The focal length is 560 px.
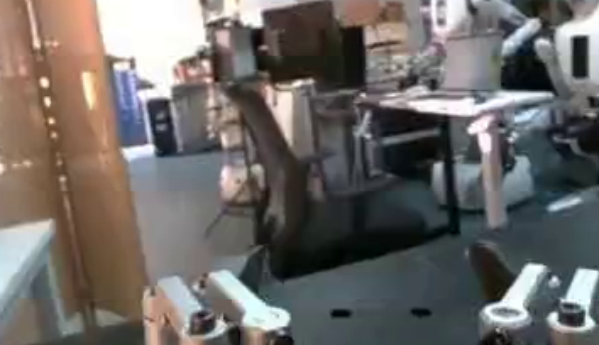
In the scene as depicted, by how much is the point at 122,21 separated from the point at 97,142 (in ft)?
14.349

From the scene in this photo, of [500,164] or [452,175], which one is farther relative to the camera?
[452,175]

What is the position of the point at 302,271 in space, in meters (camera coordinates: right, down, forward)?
(0.013, 0.302, 1.763)

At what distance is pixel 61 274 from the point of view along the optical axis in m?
2.430

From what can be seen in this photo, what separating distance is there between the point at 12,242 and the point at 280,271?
35.23 inches

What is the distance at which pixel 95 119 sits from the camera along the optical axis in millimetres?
2148

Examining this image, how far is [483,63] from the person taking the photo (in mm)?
2076

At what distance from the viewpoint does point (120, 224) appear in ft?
7.338

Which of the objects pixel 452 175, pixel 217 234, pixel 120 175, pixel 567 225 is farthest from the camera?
pixel 217 234

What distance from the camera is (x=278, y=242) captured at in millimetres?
1798

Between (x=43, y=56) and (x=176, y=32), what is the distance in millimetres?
4050

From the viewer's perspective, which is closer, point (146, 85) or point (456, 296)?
point (456, 296)

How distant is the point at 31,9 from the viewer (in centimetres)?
225.3

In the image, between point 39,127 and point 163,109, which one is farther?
point 163,109

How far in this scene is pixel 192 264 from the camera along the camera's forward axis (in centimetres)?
315.2

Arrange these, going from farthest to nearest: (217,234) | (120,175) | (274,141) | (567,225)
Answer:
(217,234)
(120,175)
(274,141)
(567,225)

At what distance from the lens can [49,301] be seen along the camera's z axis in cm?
121.0

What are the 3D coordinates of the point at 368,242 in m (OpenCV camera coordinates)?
(0.210, 0.209, 1.696)

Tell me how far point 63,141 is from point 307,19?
1.133 metres

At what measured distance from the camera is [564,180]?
3246 millimetres

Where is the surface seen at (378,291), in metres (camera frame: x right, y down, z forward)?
(0.090, 0.133, 0.637)

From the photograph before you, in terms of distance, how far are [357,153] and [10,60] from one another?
4.750 feet

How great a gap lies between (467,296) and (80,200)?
6.840ft
